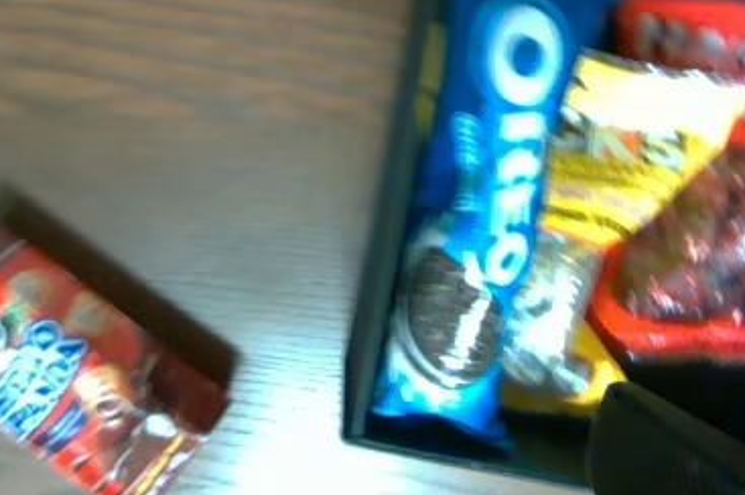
lateral gap to the red snack box seen at [98, 398] (cm) ... left by 7.8
axial distance tip to the red snack box seen at [98, 398] (cm) ... 14.0
